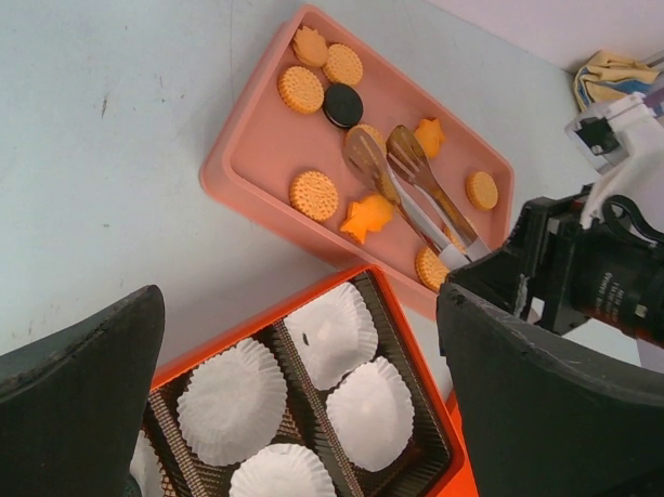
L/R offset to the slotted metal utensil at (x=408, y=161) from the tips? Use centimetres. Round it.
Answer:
11 cm right.
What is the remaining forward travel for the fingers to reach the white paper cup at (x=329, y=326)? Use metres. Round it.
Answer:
About 0.13 m.
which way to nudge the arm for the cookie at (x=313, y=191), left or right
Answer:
Right.
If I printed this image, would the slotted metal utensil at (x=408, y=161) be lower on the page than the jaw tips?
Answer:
No.
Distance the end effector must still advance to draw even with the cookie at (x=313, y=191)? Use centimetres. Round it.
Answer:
About 22 cm.
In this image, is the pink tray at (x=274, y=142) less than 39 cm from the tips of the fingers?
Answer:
Yes.
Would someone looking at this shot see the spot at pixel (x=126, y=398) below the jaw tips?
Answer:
Yes.
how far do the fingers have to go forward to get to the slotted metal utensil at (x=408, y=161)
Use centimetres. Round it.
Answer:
About 28 cm.
